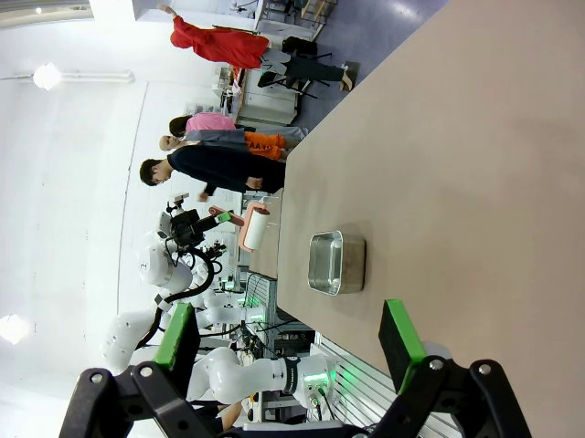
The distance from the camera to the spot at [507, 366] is 29 centimeters.
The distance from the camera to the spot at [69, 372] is 400 centimeters.
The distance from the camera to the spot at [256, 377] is 96 centimeters.
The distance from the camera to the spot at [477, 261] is 36 centimeters.
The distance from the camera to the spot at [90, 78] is 450 centimeters.
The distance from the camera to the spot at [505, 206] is 32 centimeters.
